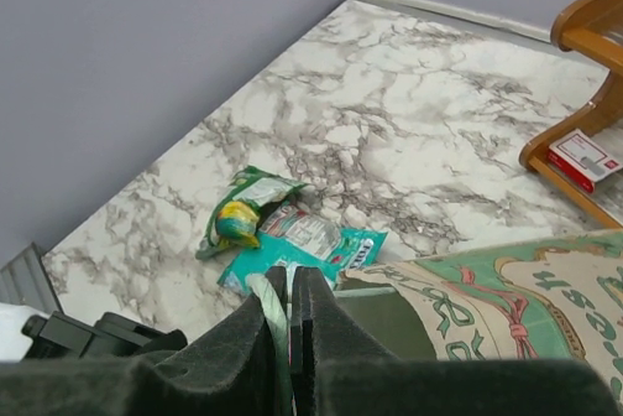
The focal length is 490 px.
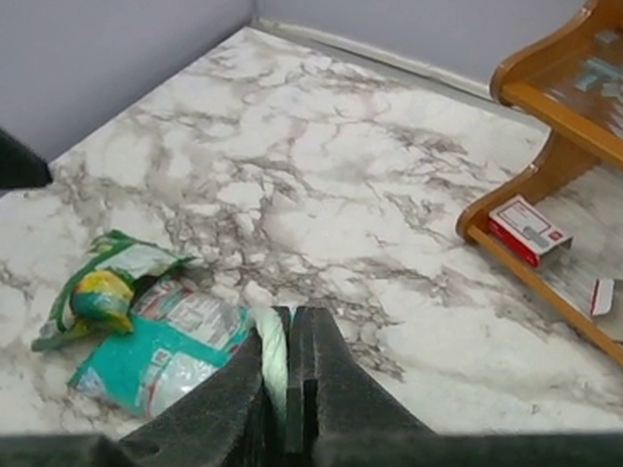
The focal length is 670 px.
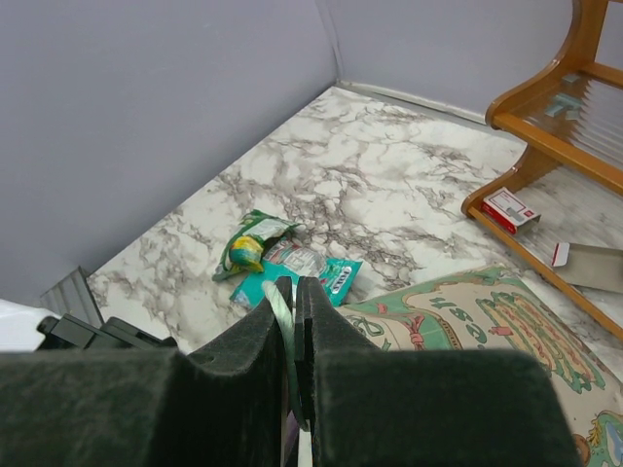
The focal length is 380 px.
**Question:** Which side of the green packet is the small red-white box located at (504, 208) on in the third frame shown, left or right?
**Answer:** right

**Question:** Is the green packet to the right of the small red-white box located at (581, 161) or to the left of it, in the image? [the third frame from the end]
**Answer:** left

